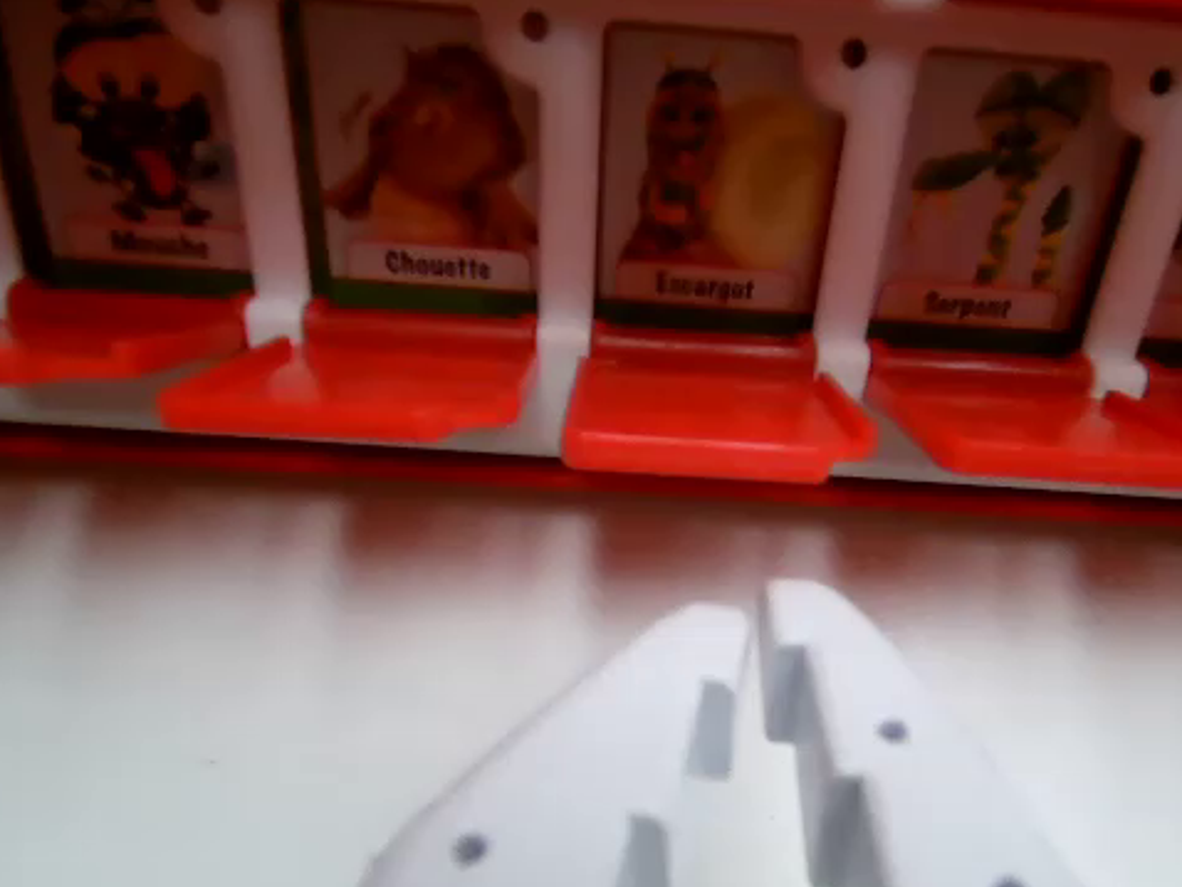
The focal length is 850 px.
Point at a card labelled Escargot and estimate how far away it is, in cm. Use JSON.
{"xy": [718, 189], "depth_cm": 9.5}
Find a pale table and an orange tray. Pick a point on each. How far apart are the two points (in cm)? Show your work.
Pale table: pixel (137, 772), depth ≈ 10.0 cm
Orange tray: pixel (698, 418), depth ≈ 7.6 cm
Gap across the image ≈ 7.5 cm
Depth gap = 10.0 - 7.6 = 2.4 cm
Distance = √(gap across the image² + depth gap²) = √(7.5² + 2.4²) = 7.9 cm
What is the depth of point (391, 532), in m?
0.110
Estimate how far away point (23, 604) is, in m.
0.105
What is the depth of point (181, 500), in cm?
11.0
